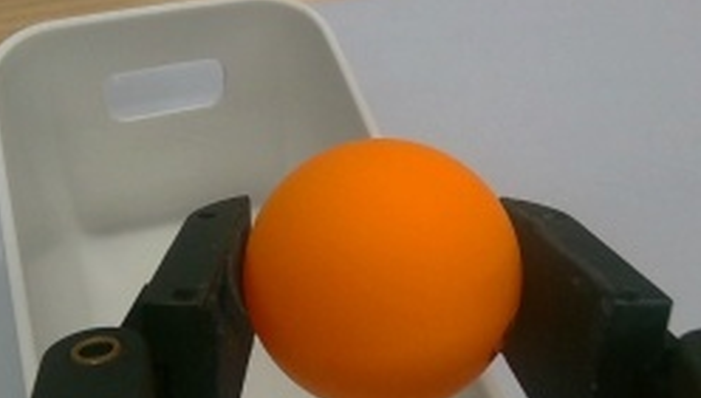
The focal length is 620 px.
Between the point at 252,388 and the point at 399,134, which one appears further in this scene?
the point at 399,134

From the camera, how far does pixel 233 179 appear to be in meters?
0.25

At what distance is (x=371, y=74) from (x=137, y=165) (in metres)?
0.14

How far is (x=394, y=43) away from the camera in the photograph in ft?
1.12

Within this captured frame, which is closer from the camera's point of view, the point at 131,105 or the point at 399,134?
the point at 131,105

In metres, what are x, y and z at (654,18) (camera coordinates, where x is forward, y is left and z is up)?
(0.381, -0.178, 0.106)

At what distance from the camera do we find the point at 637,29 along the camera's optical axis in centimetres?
37.3

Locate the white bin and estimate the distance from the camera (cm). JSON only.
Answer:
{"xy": [179, 35], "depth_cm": 19.5}

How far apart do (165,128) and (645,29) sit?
29.2cm

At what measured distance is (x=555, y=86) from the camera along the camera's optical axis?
0.34m

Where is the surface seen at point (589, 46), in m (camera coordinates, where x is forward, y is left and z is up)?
(0.359, -0.133, 0.085)

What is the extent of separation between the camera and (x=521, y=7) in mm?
372

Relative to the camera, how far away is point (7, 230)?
0.14 meters

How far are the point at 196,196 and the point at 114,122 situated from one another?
0.167 ft

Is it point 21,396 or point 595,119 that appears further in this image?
point 595,119

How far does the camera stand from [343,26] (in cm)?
34.4

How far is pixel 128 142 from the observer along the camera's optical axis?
0.717ft

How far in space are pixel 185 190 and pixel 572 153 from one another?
0.19 meters

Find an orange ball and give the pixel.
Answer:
(383, 272)
